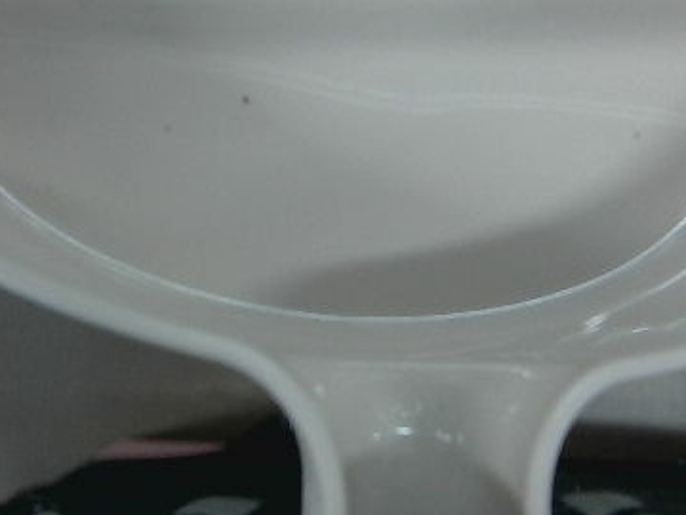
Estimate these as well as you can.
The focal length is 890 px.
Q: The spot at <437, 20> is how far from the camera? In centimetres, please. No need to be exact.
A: ~18 cm
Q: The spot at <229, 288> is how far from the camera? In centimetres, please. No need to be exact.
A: ~17 cm
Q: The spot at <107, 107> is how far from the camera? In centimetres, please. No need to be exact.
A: ~18 cm
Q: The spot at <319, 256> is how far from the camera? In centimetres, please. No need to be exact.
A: ~18 cm
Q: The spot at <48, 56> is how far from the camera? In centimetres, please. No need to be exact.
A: ~18 cm
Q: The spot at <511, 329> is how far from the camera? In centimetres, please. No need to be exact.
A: ~16 cm
